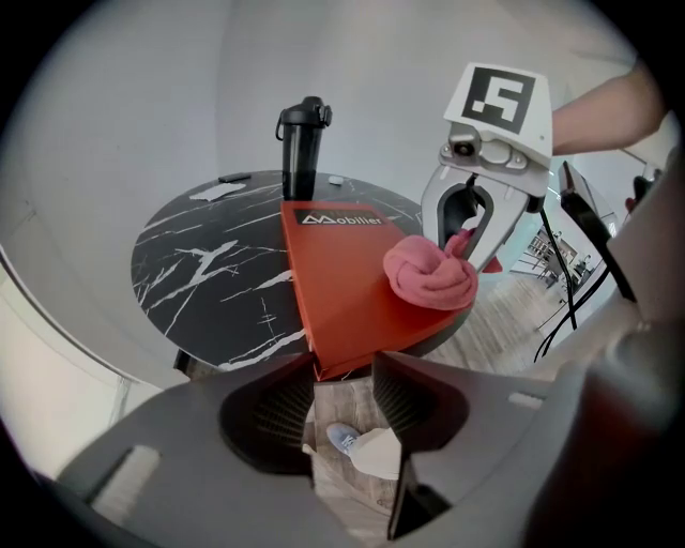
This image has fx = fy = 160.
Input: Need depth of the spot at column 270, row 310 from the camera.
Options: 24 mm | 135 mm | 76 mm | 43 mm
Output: 135 mm
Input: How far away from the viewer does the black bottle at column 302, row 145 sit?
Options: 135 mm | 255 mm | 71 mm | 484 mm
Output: 255 mm
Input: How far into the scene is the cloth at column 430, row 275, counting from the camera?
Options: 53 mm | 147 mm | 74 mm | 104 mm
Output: 104 mm
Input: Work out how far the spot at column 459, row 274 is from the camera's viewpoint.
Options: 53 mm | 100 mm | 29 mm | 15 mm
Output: 100 mm
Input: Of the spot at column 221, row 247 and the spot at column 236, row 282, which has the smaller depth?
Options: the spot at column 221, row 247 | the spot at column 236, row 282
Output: the spot at column 236, row 282
